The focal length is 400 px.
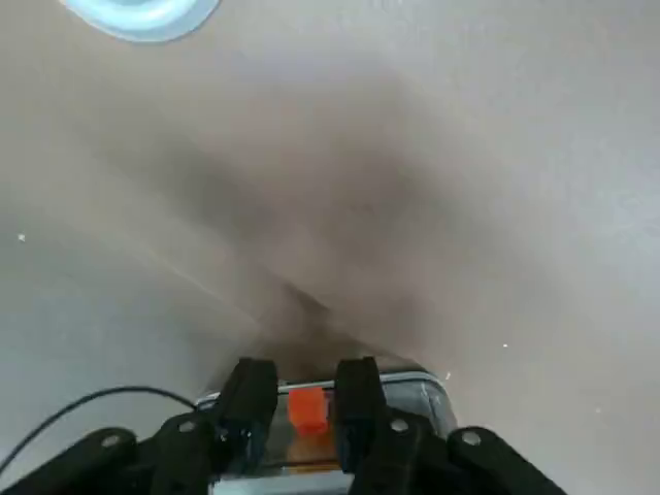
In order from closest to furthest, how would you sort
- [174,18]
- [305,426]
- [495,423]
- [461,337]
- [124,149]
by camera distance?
1. [174,18]
2. [124,149]
3. [305,426]
4. [461,337]
5. [495,423]

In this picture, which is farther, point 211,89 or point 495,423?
point 495,423

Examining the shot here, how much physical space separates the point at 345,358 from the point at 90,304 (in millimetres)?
123

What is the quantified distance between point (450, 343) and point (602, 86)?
4.84 inches

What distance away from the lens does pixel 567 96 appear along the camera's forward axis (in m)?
0.141

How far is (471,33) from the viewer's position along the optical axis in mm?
132

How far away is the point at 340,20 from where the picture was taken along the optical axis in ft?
0.428

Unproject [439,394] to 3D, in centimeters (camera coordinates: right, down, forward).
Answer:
(5.1, 6.9, 19.1)

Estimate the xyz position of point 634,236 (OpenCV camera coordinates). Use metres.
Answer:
(0.127, -0.006, 0.167)

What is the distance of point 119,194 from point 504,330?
0.181 m

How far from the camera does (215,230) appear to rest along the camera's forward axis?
166 mm

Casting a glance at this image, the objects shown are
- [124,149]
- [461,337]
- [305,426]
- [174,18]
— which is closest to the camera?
[174,18]

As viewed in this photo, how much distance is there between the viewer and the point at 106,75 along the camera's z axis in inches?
5.44

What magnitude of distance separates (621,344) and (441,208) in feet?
0.396

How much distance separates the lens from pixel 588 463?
0.236 metres

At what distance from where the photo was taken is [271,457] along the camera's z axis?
0.166 meters

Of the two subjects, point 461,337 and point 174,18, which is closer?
point 174,18

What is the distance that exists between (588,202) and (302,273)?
121 millimetres

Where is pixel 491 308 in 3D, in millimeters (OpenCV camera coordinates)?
(73, 26, 184)

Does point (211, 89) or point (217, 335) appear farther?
point (217, 335)

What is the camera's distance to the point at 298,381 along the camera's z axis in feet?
0.669

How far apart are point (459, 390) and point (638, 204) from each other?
0.388ft

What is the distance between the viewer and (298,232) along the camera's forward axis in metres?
0.166
